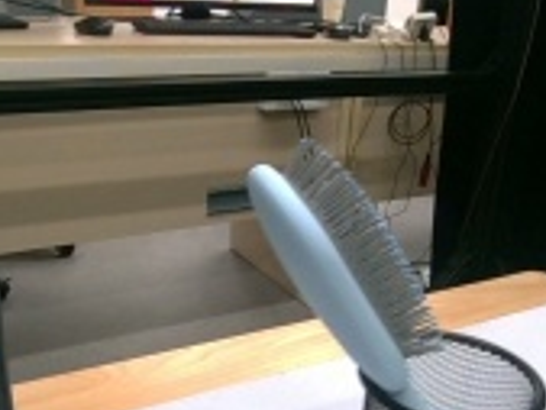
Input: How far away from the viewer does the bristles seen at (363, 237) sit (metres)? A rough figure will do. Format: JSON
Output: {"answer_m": 0.27}
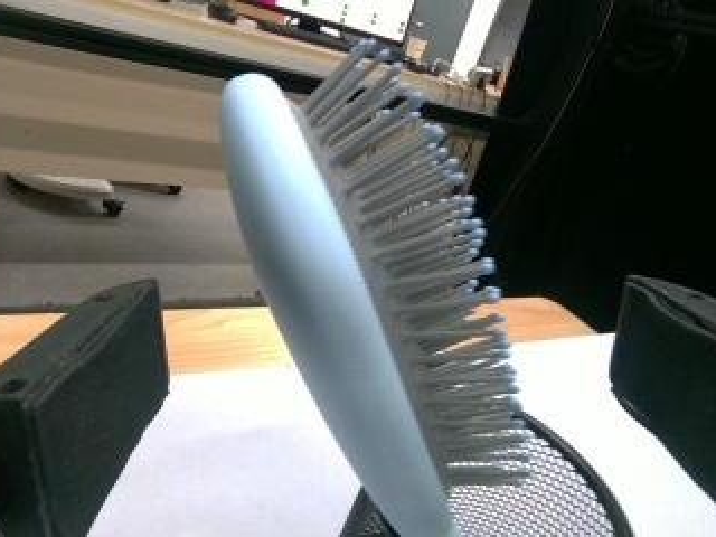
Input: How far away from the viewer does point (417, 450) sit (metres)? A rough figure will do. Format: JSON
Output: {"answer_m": 0.09}
